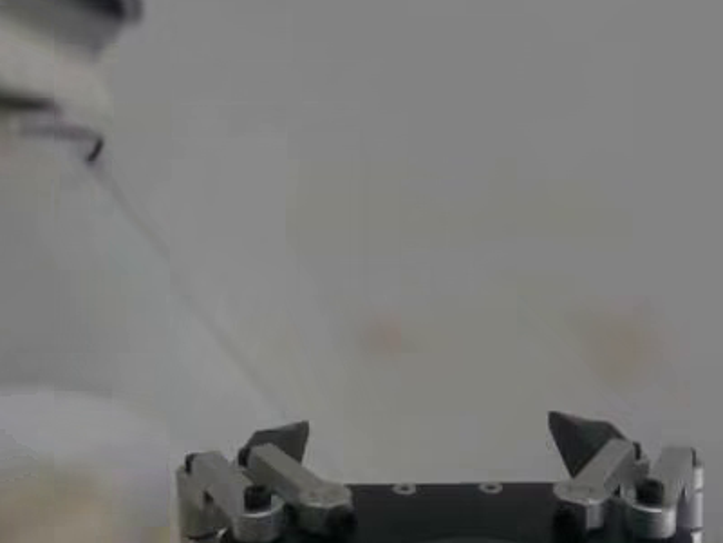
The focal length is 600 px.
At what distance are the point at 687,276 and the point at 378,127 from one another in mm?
341

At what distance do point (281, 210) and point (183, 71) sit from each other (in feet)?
0.619

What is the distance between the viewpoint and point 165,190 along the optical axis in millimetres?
666

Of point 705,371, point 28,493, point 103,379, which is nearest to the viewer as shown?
point 28,493

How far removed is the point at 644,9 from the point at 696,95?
0.096 m

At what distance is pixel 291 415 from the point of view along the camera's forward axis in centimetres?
63.9

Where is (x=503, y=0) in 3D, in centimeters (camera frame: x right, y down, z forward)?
(14.2, -26.8, 59.0)

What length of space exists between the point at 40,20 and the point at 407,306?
405 millimetres

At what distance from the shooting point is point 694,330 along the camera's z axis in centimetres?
55.5

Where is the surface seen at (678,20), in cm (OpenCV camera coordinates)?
(30.5, -24.0, 55.4)

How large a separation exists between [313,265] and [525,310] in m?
0.223

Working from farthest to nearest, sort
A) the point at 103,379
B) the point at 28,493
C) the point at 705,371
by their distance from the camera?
the point at 705,371, the point at 103,379, the point at 28,493

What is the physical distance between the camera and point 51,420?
384 mm

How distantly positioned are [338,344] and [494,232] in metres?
0.198

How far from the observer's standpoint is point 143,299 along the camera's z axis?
589mm

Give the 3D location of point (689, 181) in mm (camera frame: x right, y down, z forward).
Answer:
(317, -87, 554)

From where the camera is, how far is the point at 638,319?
1.855 feet

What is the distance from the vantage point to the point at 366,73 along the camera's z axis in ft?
2.039

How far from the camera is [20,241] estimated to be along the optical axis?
0.508m

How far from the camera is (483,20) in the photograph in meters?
0.594

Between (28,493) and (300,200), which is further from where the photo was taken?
(300,200)

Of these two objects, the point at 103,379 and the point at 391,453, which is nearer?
the point at 103,379
